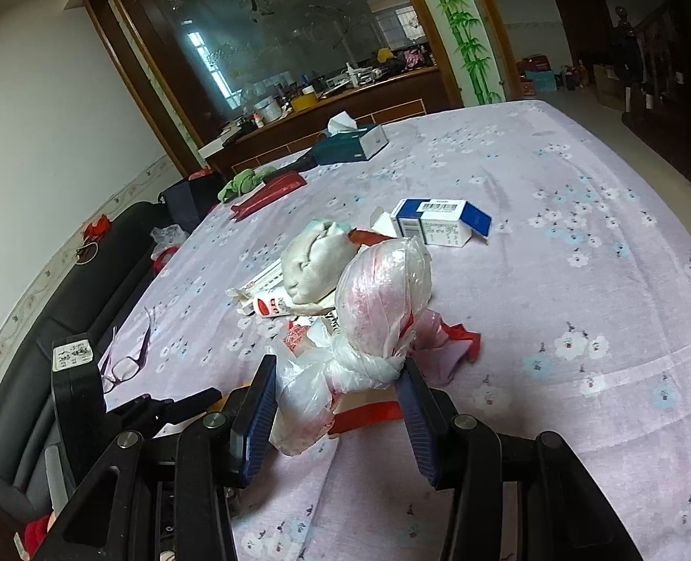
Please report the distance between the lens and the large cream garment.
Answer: I don't see any large cream garment in this image.
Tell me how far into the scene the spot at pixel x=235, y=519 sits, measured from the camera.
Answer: The spot at pixel x=235, y=519 sits about 15.3 centimetres away.
